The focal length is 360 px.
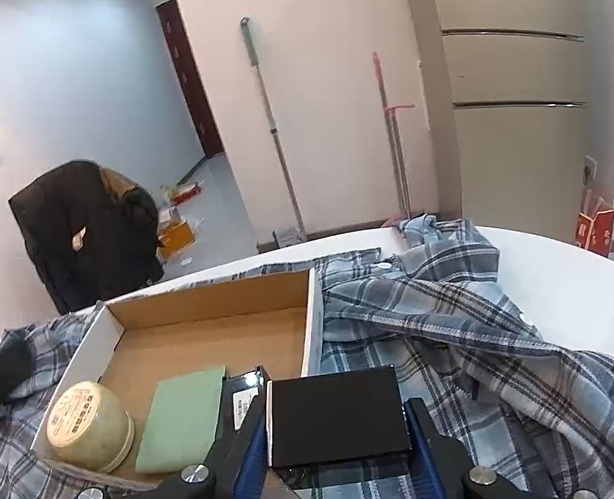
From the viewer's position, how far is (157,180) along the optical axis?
329.8cm

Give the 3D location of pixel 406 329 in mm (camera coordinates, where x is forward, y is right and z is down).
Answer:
(232, 67, 53)

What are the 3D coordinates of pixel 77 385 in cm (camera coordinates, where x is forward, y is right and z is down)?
(24.6, -19.8, 10.4)

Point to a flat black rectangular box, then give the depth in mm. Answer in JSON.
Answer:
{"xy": [339, 421], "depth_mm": 94}

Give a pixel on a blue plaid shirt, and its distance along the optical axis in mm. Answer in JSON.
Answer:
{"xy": [512, 391], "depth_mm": 176}

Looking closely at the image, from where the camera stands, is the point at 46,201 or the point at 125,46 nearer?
the point at 46,201

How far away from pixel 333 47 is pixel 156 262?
1.26 meters

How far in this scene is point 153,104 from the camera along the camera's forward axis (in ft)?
11.07

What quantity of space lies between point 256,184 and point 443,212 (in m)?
0.90

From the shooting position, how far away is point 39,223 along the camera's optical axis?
1239 mm

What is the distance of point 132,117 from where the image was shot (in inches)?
116.62

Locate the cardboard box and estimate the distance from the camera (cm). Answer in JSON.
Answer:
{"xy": [212, 302], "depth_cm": 33.3}

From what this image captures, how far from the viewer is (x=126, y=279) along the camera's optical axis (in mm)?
1460

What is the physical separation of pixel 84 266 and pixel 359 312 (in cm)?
148.1

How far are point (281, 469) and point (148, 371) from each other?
0.27 m

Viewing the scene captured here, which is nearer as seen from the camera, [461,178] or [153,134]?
[461,178]

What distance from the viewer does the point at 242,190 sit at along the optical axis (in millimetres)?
1783

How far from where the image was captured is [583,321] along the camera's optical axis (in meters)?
0.23

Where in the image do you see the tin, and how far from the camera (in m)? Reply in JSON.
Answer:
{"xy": [92, 429], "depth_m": 0.206}

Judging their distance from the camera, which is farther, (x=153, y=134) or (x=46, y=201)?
(x=153, y=134)

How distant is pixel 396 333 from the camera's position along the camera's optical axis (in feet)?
0.86
